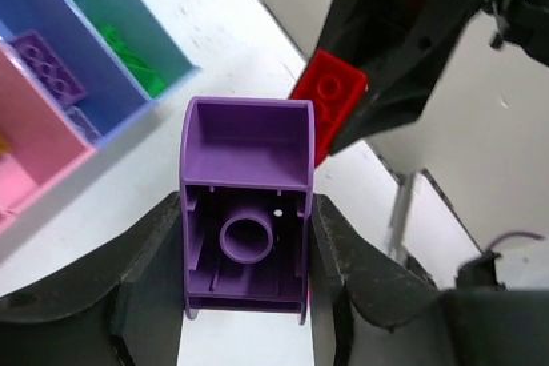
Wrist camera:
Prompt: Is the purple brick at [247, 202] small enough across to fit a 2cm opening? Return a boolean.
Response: False

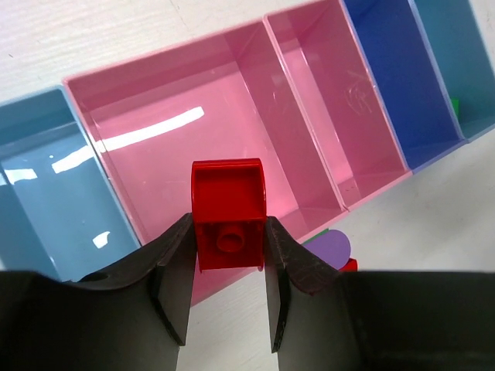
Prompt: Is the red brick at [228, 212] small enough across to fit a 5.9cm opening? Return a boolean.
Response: True

